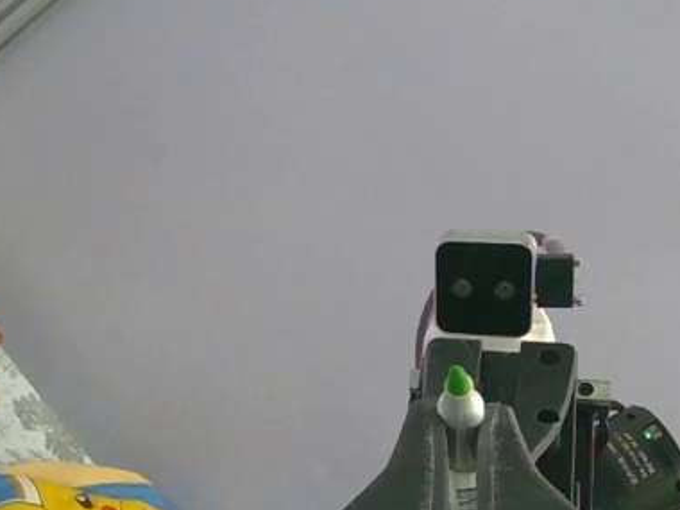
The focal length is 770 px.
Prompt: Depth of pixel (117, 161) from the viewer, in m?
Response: 0.914 meters.

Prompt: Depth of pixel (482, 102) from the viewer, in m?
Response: 0.833 meters.

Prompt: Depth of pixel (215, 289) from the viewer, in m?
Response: 0.884 meters.

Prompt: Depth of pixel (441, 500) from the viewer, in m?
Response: 0.093 meters.

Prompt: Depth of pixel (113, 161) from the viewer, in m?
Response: 0.914 meters.

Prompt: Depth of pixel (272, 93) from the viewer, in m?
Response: 0.884 meters.

